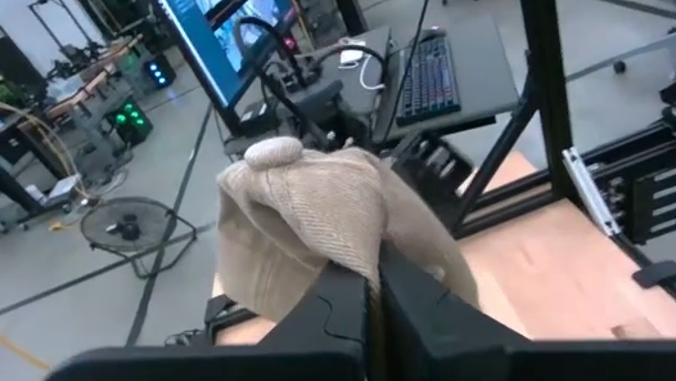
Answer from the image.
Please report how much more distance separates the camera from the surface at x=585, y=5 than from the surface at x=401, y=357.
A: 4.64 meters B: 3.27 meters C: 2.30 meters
B
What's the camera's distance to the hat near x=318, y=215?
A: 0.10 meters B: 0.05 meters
A
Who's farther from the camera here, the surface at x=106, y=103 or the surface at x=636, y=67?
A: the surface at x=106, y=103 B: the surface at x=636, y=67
A
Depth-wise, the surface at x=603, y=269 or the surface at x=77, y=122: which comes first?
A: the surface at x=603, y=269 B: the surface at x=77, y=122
A
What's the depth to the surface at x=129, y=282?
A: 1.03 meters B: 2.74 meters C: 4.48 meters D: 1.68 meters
B
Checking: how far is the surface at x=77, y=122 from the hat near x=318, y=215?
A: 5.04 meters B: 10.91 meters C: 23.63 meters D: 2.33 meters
A
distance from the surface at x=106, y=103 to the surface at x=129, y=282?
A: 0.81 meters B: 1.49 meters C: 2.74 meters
C
